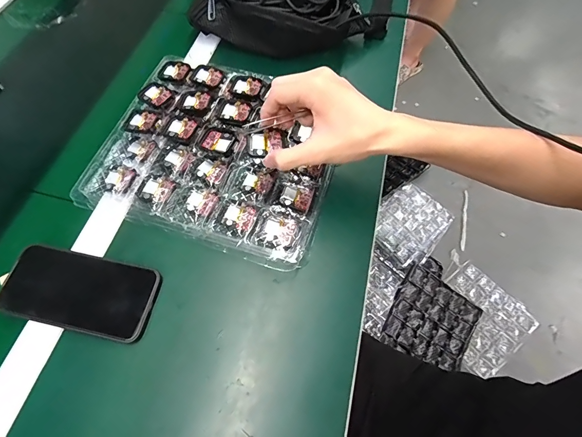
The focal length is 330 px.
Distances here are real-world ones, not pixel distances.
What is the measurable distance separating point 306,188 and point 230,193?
9.3 centimetres

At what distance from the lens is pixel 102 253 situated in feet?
1.166

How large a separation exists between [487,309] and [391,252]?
32.7 centimetres

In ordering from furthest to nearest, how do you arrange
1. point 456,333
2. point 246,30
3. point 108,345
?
point 456,333 → point 246,30 → point 108,345

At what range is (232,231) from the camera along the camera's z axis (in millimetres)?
366

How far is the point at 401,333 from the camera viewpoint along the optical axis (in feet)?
3.074

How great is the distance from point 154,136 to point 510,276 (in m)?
1.183

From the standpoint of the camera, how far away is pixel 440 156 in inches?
13.60

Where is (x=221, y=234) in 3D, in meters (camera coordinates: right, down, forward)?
(-0.080, 0.018, 0.364)

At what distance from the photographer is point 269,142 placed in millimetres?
370

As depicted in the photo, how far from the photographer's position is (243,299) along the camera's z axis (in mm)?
346

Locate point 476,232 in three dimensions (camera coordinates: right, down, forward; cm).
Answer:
(62.6, 4.8, 117.3)

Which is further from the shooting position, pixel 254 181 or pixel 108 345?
pixel 254 181

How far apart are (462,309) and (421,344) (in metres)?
0.174

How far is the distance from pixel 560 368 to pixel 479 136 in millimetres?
1032

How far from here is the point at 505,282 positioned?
44.87 inches

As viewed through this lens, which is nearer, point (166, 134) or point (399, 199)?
point (166, 134)

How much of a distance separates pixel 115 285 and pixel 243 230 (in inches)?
5.87

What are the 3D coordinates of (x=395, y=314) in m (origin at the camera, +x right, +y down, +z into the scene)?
(0.289, 0.269, 0.947)

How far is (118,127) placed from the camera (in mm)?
420

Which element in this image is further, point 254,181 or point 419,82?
point 419,82

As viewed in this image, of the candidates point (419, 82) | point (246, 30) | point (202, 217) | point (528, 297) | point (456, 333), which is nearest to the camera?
point (202, 217)

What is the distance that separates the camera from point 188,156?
1.348 feet
